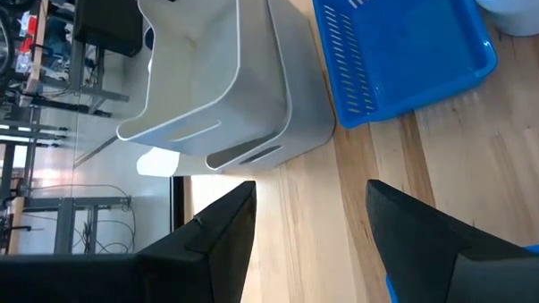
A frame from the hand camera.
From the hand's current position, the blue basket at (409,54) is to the right.
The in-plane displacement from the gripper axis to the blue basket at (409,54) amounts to 4.0 in to the right and 1.7 in up.
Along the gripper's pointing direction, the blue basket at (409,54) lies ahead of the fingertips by 7.1 in.
